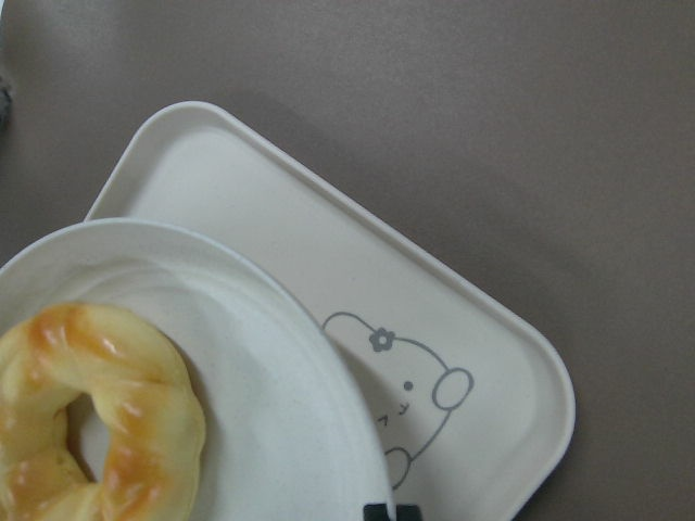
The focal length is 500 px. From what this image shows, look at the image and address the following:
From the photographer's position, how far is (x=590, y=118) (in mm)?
188

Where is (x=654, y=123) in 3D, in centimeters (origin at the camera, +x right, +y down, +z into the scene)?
(11.1, -4.9, 18.1)

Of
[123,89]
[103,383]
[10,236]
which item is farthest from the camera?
[10,236]

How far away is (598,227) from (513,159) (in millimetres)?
41

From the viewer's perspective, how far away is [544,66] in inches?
7.60

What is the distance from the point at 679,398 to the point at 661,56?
123 millimetres

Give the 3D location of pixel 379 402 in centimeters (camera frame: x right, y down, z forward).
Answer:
(1.3, 5.9, 20.7)

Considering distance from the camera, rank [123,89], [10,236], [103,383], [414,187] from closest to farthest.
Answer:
[103,383] → [414,187] → [123,89] → [10,236]

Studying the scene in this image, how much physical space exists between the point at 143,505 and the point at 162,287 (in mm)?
80

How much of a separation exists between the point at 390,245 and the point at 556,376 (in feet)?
0.261

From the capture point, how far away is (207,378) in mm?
201

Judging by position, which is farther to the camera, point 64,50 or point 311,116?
point 64,50

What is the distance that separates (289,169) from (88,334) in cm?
10.3

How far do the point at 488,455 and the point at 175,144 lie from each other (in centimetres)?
19.6

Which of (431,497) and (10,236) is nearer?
(431,497)

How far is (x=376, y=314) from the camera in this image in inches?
8.21

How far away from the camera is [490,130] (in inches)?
7.83

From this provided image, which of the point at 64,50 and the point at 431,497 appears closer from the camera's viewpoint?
the point at 431,497

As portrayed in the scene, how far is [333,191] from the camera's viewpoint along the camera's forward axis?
21.0cm

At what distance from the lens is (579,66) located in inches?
7.46

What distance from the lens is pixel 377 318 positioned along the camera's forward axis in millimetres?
208

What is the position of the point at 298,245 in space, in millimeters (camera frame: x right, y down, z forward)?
(-22, -6, 221)

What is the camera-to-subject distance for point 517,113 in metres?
0.196
